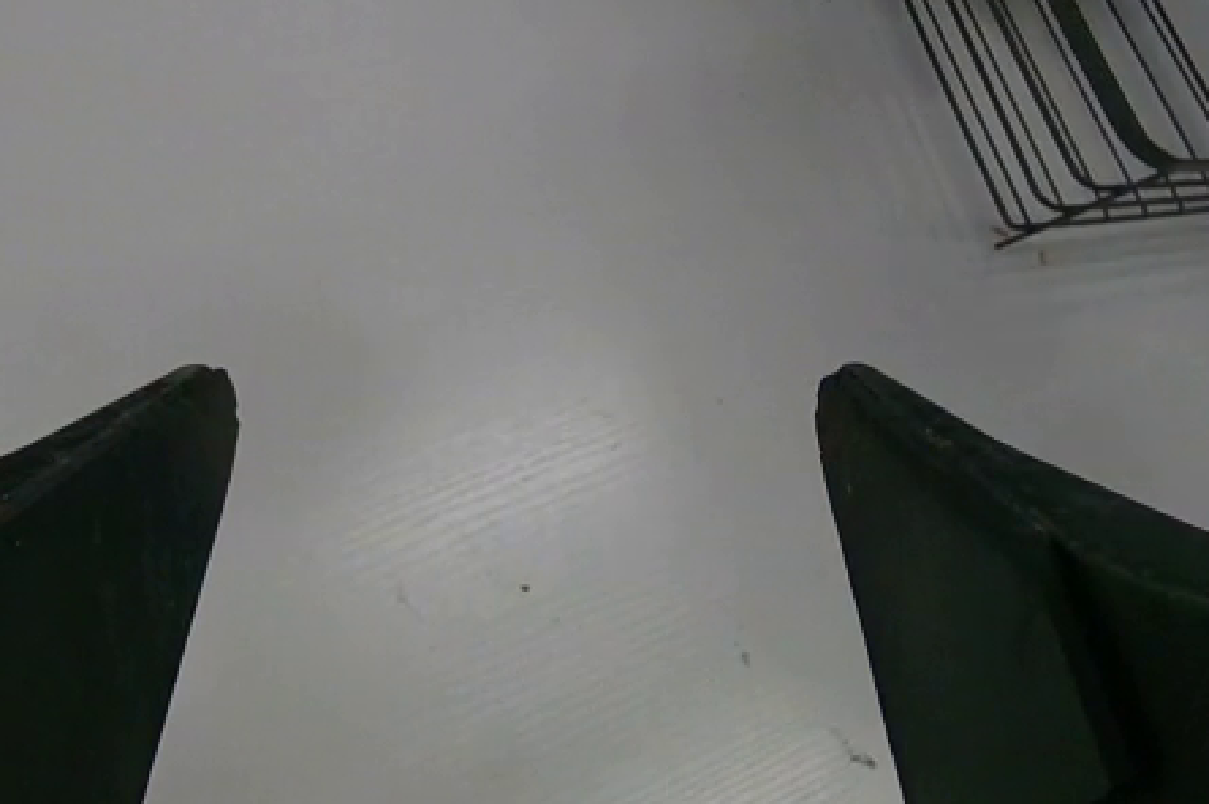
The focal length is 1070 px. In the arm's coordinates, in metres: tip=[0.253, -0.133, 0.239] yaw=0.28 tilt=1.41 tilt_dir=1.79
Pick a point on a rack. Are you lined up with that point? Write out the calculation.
Rack: at (1112, 82)
Where the gripper would land if lowered straight down: (302, 642)
Offset right in the picture: about 0.318 m
Offset up in the picture: about 0.241 m
Picture right, in the arm's axes = (cos(yaw), sin(yaw)) = (cos(0.28), sin(0.28)) = (0.961, 0.276)
Picture up, in the arm's axes = (-sin(yaw), cos(yaw)) = (-0.276, 0.961)
Move = offset right * picture right + offset up * picture up = 0.318 * (0.961, 0.276) + 0.241 * (-0.276, 0.961) = (0.239, 0.319) m
New position = tip + move = (0.253, -0.133) + (0.239, 0.319) = (0.492, 0.186) m
Distance to move = sqrt(0.239^2 + 0.319^2) = 0.399 m
Lined up (within 0.02 m)? 0.399 >= 0.02, so no
